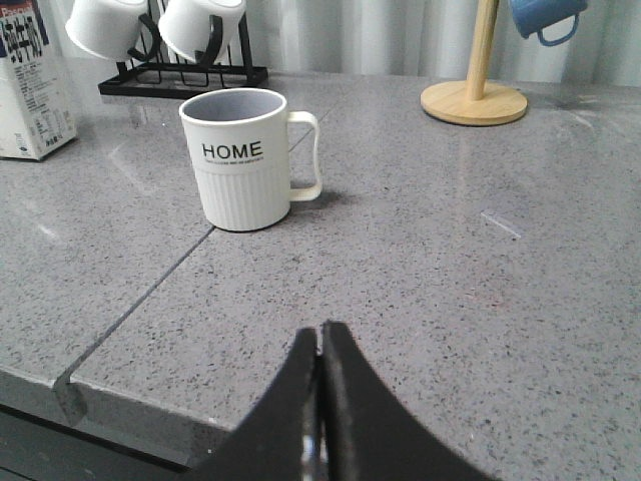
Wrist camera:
distance from camera to point (242,352): 29.7 cm
point (280,310) depth from viewpoint: 32.7 cm
point (387,119) depth value: 60.9 cm
